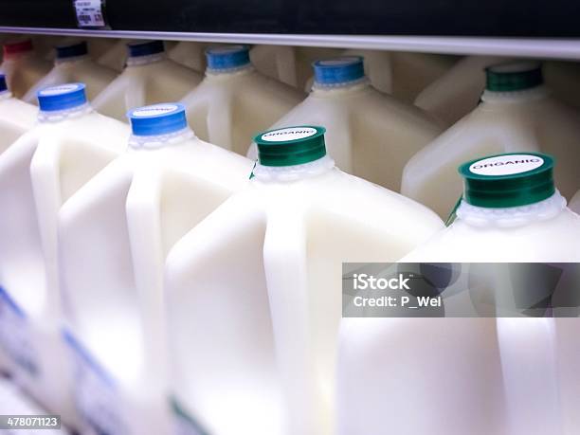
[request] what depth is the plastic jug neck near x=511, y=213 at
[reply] 53.0 cm.
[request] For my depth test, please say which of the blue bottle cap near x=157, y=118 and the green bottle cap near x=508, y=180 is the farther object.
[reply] The blue bottle cap.
